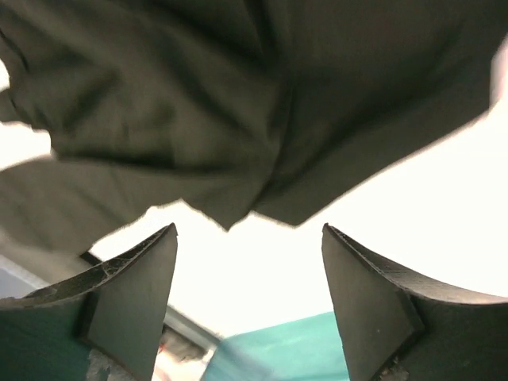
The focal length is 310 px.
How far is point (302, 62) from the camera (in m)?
0.167
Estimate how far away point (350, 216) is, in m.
0.237
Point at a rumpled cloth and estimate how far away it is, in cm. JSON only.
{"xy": [262, 103], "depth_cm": 18.4}
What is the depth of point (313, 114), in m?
0.183
